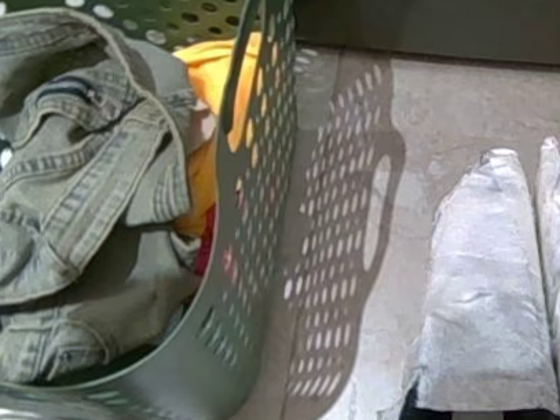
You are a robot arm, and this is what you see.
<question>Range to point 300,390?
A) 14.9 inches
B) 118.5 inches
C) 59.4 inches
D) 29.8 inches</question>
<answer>D) 29.8 inches</answer>
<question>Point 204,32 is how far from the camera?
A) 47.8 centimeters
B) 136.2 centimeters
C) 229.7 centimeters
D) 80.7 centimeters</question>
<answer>D) 80.7 centimeters</answer>
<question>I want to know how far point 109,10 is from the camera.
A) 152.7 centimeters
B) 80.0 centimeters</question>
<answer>B) 80.0 centimeters</answer>
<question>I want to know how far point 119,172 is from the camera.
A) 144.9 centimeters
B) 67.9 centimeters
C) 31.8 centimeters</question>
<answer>B) 67.9 centimeters</answer>
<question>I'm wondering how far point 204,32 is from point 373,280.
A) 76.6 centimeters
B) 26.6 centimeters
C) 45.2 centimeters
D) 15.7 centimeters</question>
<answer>B) 26.6 centimeters</answer>
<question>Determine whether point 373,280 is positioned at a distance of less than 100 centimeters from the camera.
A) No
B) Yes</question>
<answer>B) Yes</answer>
